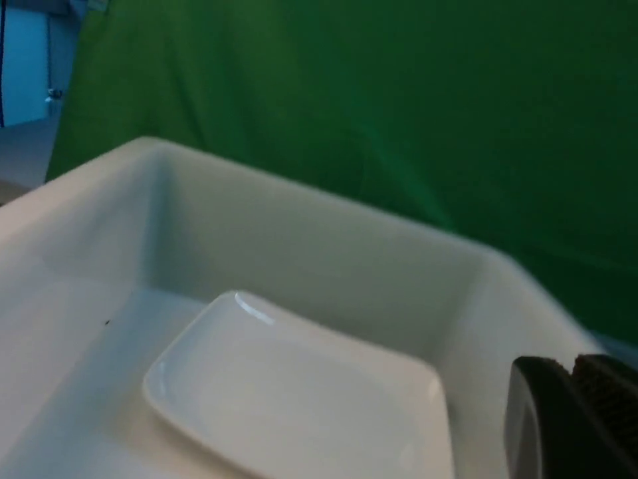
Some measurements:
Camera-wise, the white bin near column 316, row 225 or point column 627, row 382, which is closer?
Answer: That would be point column 627, row 382.
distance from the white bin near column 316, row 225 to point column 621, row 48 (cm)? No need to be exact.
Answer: My estimate is 34 cm.
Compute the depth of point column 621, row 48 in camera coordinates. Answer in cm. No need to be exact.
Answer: Roughly 58 cm.
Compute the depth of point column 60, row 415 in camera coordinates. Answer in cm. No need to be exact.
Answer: That's 40 cm.
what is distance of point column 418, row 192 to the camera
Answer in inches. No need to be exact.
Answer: About 25 in from the camera.
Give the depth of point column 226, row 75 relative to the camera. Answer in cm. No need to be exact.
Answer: I'd say 62 cm.
